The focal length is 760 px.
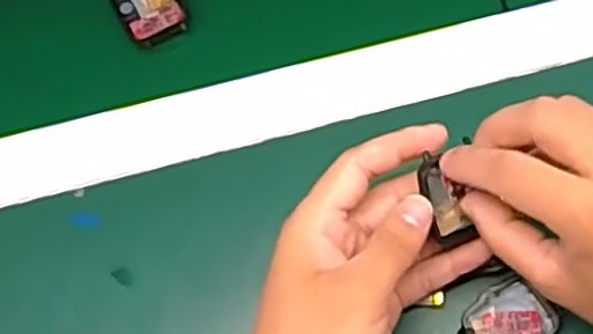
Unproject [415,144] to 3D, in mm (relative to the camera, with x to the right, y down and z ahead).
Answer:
(55, -11, 349)

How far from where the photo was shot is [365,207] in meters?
0.364

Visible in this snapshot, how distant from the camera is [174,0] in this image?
0.480 meters

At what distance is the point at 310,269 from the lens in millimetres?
332

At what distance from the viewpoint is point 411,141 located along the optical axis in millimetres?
349

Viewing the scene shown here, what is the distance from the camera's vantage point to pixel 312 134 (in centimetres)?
44.4

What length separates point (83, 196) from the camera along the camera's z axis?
0.449 meters

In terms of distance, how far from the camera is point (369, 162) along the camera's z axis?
0.350 metres

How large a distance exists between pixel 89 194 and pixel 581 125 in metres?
0.274

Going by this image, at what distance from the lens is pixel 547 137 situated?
29.8 centimetres

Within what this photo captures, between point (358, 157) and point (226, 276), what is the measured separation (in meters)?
0.123

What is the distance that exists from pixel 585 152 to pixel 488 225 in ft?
0.199

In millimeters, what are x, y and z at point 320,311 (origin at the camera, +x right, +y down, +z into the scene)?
(10, 60, 318)

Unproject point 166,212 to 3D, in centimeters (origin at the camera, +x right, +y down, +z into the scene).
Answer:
(-6.9, 2.6, 44.1)

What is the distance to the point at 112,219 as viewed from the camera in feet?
1.453

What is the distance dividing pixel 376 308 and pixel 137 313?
16.1 cm
